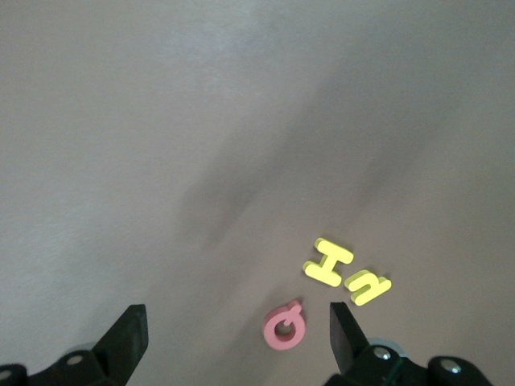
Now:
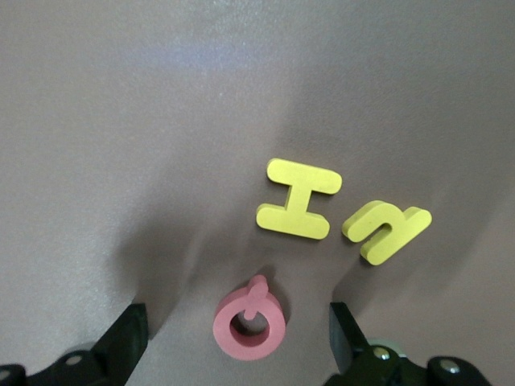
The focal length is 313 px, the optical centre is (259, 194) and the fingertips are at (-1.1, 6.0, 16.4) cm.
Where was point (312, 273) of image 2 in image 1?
[325, 304]
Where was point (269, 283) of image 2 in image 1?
[302, 306]
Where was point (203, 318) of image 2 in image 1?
[257, 322]
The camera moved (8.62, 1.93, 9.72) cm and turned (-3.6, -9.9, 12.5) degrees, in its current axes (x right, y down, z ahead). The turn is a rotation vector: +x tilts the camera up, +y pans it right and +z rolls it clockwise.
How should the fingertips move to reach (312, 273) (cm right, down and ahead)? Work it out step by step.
In image 1: (325, 304)
Lens distortion: small
Corrected for the turn = (325, 304) rotated by (3.6, 9.9, -12.5) degrees = (404, 265)
Shift in x = 404 - 312 = 92 px
Pixels from centre = 404 - 259 = 145 px
Depth = (focal length * move right - pixels from centre * move ahead) / shift = (313 * 8.62 - 145 * 9.72) / 92 = (2698.06 - 1409.4) / 92 = 1288.66 / 92 = 14.0 cm
Right of the camera = (x - centre x) * depth / focal length = (312 - 259) * 14.0 / 313 = 2.4 cm
Down from the camera = (y - centre y) * depth / focal length = (273 - 194) * 14.0 / 313 = 3.5 cm
Offset = (right, down, depth) - fingertips = (2.4, 3.5, 14.0) - (-1.1, 6.0, 16.4) = (3.5, -2.5, -2.4) cm
Between the fingers? no
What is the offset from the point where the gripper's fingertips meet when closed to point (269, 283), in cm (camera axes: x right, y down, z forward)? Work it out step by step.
In image 1: (302, 306)
Lens distortion: small
Corrected for the turn = (302, 306) rotated by (3.6, 9.9, -12.5) degrees = (379, 271)
Shift in x = 379 - 269 = 110 px
Pixels from centre = 379 - 259 = 120 px
Depth = (focal length * move right - pixels from centre * move ahead) / shift = (313 * 8.62 - 120 * 9.72) / 110 = (2698.06 - 1166.4) / 110 = 1531.66 / 110 = 13.9 cm
Right of the camera = (x - centre x) * depth / focal length = (269 - 259) * 13.9 / 313 = 0.4 cm
Down from the camera = (y - centre y) * depth / focal length = (283 - 194) * 13.9 / 313 = 4.0 cm
Offset = (right, down, depth) - fingertips = (0.4, 4.0, 13.9) - (-1.1, 6.0, 16.4) = (1.5, -2.0, -2.5) cm
Between the fingers? no
